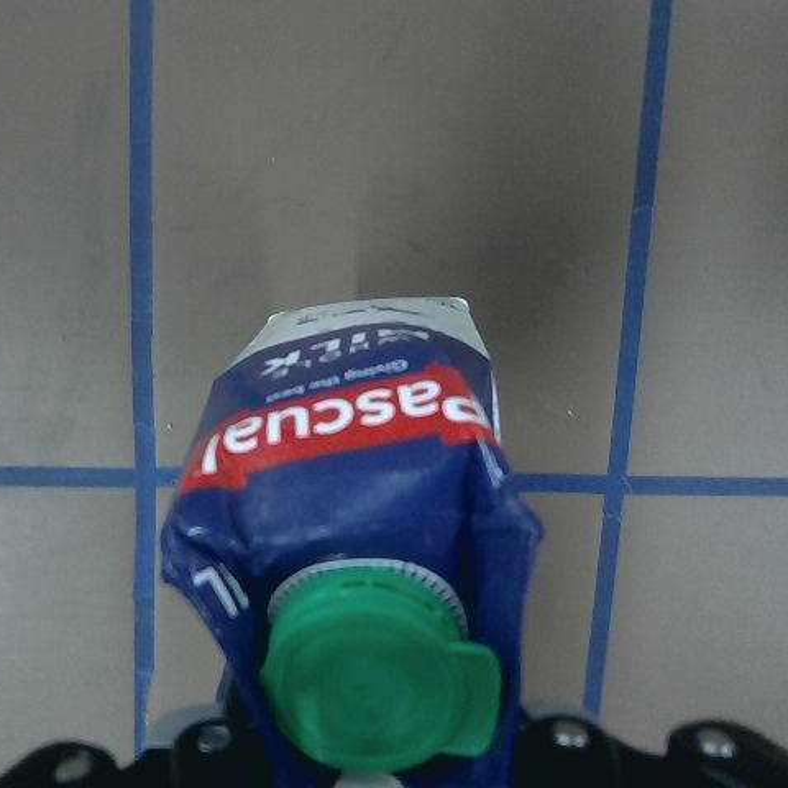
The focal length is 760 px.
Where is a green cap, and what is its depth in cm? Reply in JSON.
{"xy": [376, 685], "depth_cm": 11.5}
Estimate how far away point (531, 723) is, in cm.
11.5
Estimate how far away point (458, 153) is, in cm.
35.6
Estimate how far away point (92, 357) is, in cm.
36.2
